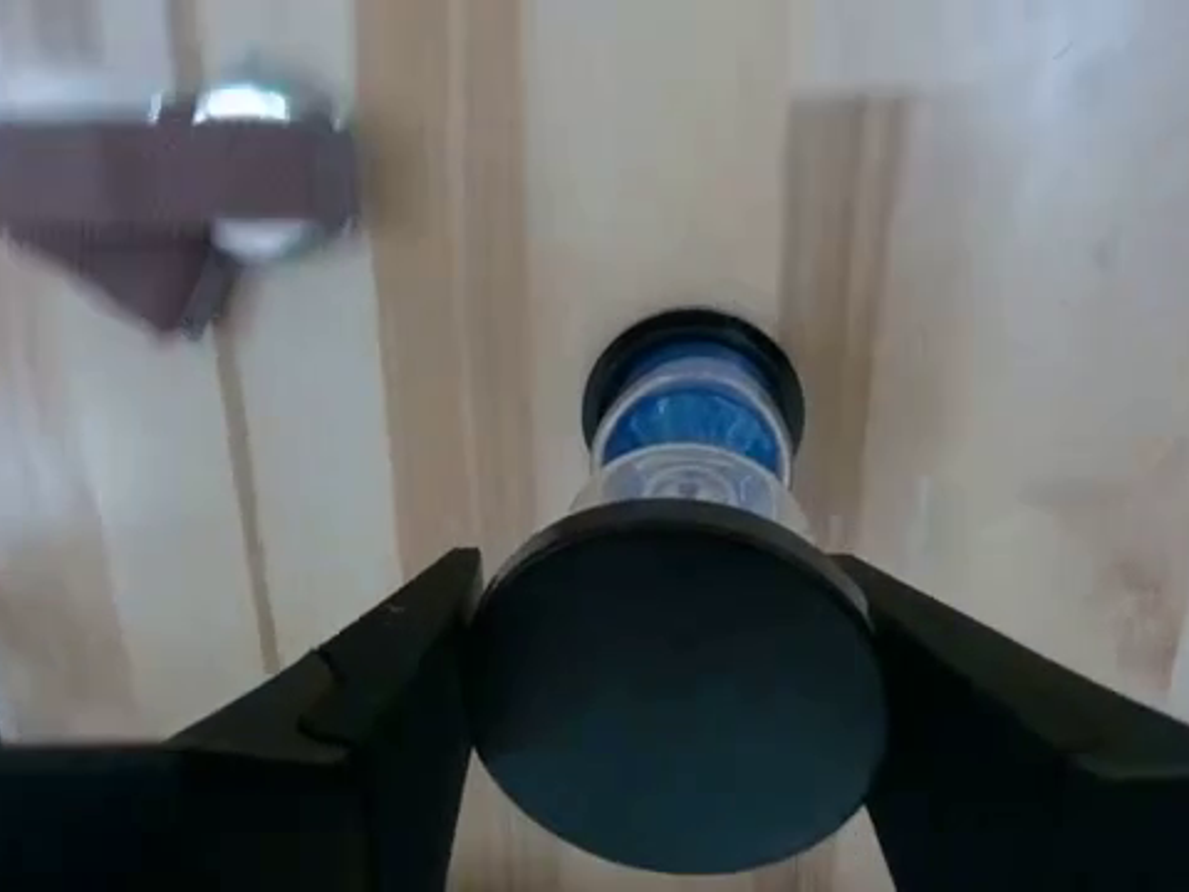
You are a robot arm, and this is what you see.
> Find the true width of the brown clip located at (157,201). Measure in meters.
0.047 meters
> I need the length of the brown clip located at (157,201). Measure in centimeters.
7.7 centimeters
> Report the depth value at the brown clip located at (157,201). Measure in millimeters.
163 millimeters
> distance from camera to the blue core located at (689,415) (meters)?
0.139 meters
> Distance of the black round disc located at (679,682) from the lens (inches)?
3.2 inches
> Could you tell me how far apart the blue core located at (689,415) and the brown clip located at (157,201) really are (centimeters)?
11.6 centimeters
